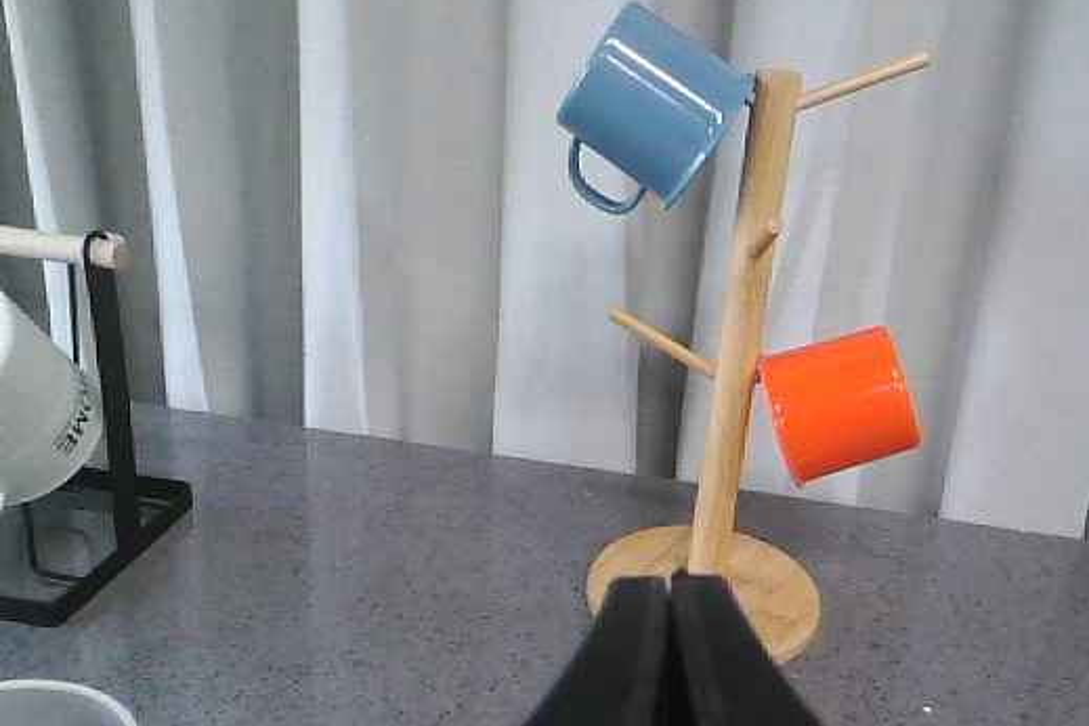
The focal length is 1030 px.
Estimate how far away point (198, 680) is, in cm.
48.2
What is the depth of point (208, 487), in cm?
64.3
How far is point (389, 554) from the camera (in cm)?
59.5
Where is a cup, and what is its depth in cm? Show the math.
Location: (655, 101)
Opposite edges: (577, 80), (705, 160)
Size in the image = sqrt((705 - 577)^2 + (160 - 80)^2) = 151 px
Actual size: about 6.8 cm
Distance = focal length * actual size / size in the image = 1030 * 6.8 / 151 = 46.4 cm
